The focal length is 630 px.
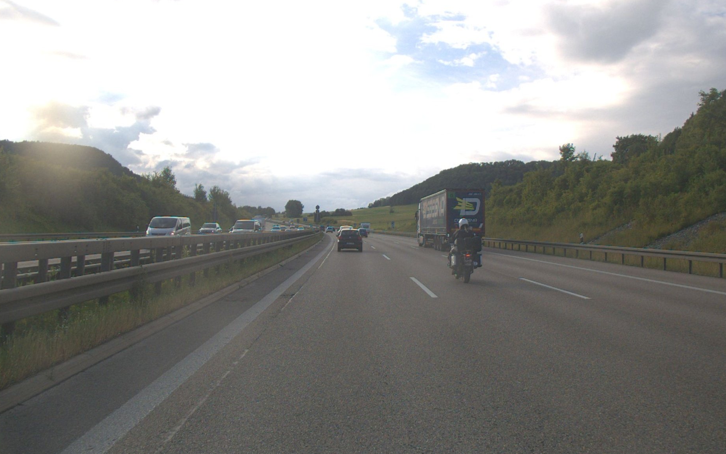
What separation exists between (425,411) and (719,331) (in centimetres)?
641

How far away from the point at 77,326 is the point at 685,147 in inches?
1990

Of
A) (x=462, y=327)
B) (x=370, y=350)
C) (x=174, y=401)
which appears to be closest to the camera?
(x=174, y=401)

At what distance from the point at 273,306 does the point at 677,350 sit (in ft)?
23.7

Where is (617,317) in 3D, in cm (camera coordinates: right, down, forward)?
(443, 151, 1100)

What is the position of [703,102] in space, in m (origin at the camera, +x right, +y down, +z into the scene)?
(28.09, -9.78, 51.93)

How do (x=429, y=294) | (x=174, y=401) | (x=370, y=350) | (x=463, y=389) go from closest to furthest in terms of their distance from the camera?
(x=174, y=401) < (x=463, y=389) < (x=370, y=350) < (x=429, y=294)

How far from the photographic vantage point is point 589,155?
7354cm

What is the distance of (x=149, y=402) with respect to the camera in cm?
560

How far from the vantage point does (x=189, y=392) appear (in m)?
5.96

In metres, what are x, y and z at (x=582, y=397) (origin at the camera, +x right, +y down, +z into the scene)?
(2.01, 1.49, 5.80)

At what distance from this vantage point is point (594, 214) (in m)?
52.5

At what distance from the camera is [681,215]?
124ft

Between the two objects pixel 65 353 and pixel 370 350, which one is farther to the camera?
pixel 370 350

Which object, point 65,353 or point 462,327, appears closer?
point 65,353

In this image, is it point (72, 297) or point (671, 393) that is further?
point (72, 297)

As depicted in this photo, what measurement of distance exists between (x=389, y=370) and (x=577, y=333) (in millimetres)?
3713

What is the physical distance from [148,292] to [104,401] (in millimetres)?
6384

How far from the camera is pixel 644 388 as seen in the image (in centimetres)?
609

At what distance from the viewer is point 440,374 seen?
6.68 metres

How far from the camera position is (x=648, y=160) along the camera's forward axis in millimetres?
56133

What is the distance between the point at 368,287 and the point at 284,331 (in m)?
7.14

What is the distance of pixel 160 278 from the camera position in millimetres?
10960
